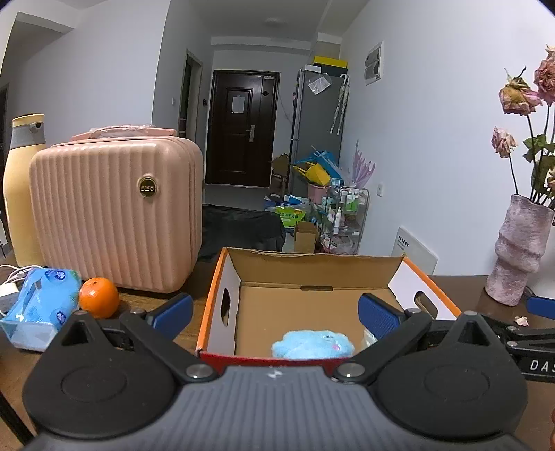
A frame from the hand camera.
[request] Depth of the spot at pixel (110,313) from the viewer, in inches? Format: JSON
[reply] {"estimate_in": 11.8}
[request] Distance of the spot at pixel (95,234) from the lens, in inches? Format: JSON
[reply] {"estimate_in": 12.7}
[request] In this picture, how far from the camera is the spot at pixel (497,252), in inches? Format: JSON
[reply] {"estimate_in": 16.8}
[request] farther from camera: the spot at pixel (447,161) or the spot at pixel (493,292)? Format: JSON
[reply] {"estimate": "spot at pixel (447,161)"}
[request] What distance separates the spot at pixel (431,335) from the camera, in inches? Format: JSON
[reply] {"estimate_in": 3.2}
[request] At what distance from the camera does the spot at pixel (383,328) appear, in inches? Format: JSON
[reply] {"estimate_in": 4.3}
